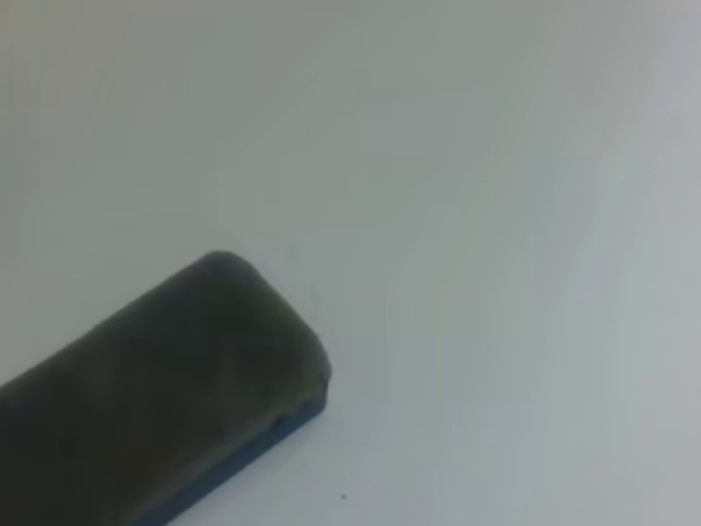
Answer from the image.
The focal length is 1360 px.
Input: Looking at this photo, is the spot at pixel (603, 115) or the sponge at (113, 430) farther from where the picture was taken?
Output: spot at pixel (603, 115)
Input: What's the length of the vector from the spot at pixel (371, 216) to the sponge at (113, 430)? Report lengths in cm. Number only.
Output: 10.1
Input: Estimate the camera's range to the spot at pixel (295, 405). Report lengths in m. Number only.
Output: 0.342
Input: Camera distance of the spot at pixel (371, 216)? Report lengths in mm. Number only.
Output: 390
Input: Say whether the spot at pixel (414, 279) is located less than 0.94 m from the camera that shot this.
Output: Yes
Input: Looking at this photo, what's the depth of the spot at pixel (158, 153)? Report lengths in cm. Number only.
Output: 39.9
